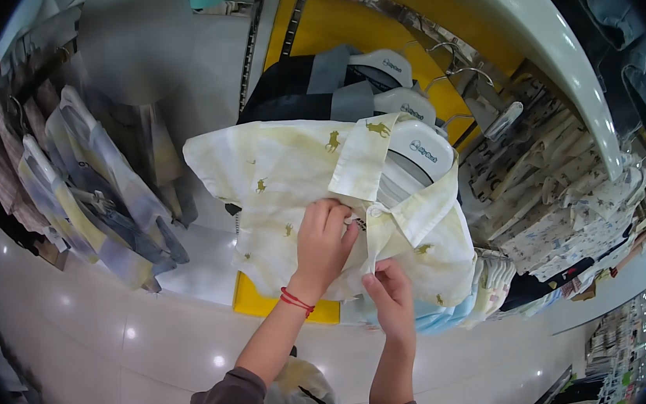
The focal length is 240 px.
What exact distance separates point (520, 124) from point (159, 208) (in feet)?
2.680

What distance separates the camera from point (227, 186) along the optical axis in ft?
1.004

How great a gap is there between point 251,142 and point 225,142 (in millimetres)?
36

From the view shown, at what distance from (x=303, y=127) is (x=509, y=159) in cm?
55.2

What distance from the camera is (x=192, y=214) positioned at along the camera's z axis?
768 mm

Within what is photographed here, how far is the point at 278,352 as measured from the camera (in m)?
0.289

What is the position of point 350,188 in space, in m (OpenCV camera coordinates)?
(0.029, -0.014, 0.252)

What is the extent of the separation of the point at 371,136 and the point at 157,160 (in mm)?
447

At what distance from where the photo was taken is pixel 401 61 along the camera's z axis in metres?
0.322

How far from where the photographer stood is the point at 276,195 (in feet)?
1.033

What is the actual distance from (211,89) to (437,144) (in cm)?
50.2

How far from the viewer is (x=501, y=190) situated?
474 millimetres

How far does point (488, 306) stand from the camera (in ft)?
2.214

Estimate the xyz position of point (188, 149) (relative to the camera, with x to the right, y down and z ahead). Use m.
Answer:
(-0.171, -0.067, 0.267)

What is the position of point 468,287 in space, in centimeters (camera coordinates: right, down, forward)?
(22.6, 13.1, 30.6)

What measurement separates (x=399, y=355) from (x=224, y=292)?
90.0 centimetres

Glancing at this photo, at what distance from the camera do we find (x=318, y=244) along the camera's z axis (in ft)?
0.948

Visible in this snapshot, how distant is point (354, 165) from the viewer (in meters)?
0.243
